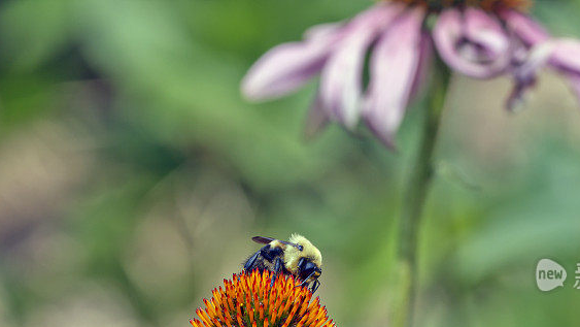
Q1. Report the point-to-point distance between the bumblebee at (287, 259) and the point at (405, 24).
A1. 113 millimetres

Q2. Estimate the distance between the camera and the bumblebee.
A2. 300 millimetres

Q3. Where along the depth axis is the point at (405, 24), counting from the camera?
A3. 387 millimetres

Q4. How far would I have to move to get from the point at (569, 63) to the point at (349, 47) in a straight line?
A4. 60 millimetres

Q5. depth of the point at (569, 63)
A5. 369 millimetres

Q6. Nearer to camera: the point at (276, 296), or the point at (349, 47)?
A6. The point at (276, 296)

